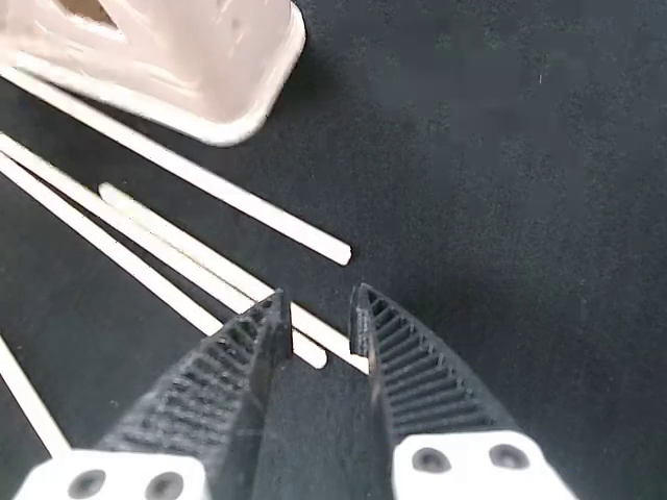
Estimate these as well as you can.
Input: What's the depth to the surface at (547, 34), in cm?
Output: 20.0 centimetres
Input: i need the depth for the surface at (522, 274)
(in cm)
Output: 17.6 centimetres
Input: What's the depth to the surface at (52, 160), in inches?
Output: 8.1 inches
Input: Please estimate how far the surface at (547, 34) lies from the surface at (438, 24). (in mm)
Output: 46 millimetres
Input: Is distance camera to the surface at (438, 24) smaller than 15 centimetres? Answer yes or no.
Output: No
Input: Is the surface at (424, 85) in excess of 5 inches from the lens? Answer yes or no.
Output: Yes
